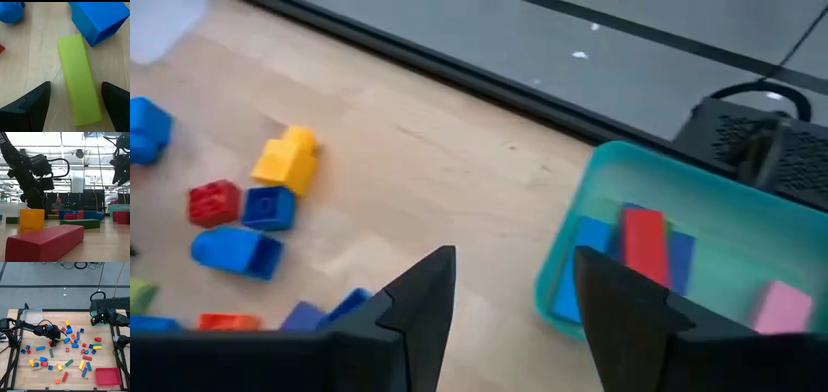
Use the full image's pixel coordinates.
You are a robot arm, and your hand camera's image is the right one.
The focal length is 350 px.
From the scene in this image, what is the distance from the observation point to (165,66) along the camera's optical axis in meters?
0.393

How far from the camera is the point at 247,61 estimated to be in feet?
1.262

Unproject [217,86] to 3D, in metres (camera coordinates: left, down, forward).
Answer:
(0.281, -0.119, 0.373)

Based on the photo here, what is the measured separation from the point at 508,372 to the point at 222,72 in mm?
418

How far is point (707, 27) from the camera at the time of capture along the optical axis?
1384 millimetres

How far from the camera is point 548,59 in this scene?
1.393m

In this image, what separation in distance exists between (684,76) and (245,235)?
58.16 inches

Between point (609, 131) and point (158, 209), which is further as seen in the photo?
point (158, 209)

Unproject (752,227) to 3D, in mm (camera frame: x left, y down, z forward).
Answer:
(-194, 22, 250)

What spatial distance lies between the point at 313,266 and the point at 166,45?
34.4cm

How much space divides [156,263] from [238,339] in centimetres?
36.3

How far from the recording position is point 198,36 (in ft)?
1.336

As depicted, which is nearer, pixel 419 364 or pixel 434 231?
pixel 419 364

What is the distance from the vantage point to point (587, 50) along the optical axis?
1393 mm

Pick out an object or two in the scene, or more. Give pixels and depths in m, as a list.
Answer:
- red bar [643, 245]: 0.228 m
- teal tray [724, 299]: 0.249 m

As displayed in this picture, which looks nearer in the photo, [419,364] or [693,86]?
[419,364]

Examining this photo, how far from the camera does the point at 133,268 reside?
297 mm

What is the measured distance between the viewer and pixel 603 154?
237 mm
